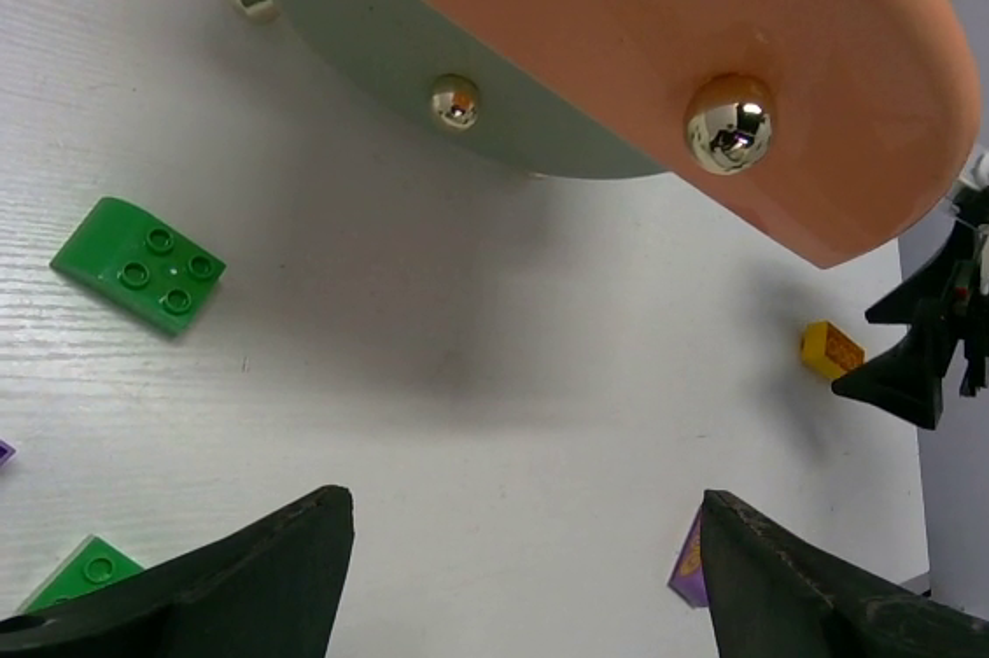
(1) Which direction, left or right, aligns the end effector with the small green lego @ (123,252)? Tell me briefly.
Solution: To bring the tool in line with the small green lego @ (123,252), nudge it left.
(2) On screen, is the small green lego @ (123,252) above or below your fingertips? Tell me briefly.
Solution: In the image, the small green lego @ (123,252) is above the fingertips.
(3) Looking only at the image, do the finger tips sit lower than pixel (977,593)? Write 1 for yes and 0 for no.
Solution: 0.
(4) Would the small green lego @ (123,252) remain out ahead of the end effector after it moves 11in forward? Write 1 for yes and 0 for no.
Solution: 0
